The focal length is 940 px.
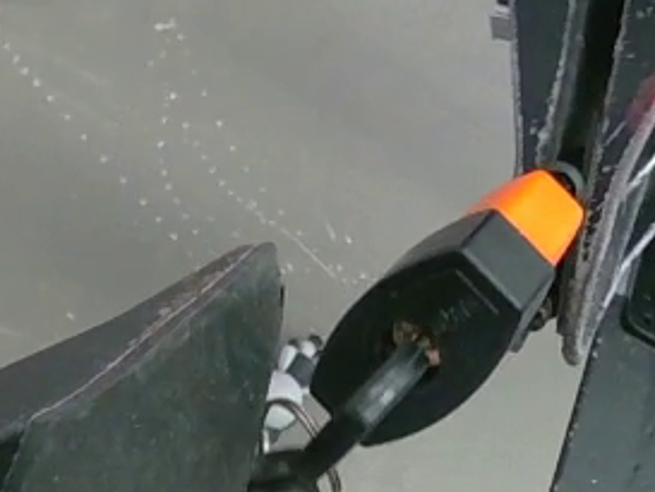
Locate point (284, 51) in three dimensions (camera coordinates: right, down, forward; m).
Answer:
(-0.026, -0.120, 0.584)

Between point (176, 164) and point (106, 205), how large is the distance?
0.146ft

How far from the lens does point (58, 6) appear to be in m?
0.543

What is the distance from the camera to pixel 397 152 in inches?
22.69

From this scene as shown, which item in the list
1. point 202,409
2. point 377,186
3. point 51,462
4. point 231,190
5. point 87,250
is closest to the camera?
point 51,462

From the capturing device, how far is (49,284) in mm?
467

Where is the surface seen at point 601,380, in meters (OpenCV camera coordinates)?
(0.160, 0.079, 0.542)

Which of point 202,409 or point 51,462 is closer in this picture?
point 51,462

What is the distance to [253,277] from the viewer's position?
5.52 inches

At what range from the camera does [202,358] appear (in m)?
0.121

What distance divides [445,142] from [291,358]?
19.2 cm

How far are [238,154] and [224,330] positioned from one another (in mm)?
415

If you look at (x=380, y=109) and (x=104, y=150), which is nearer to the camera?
(x=104, y=150)

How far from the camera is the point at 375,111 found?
587 mm

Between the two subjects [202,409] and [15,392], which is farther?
[202,409]

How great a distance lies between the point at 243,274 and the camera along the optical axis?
13.6cm

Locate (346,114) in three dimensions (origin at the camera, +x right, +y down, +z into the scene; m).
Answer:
(0.012, -0.081, 0.578)

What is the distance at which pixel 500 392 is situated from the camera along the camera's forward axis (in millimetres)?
520

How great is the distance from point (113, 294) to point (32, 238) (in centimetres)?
4.5

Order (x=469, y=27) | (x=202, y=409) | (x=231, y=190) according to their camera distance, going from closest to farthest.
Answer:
1. (x=202, y=409)
2. (x=231, y=190)
3. (x=469, y=27)

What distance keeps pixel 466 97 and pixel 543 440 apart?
0.234 m

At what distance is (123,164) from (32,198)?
1.88 inches

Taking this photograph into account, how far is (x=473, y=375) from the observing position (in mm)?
151
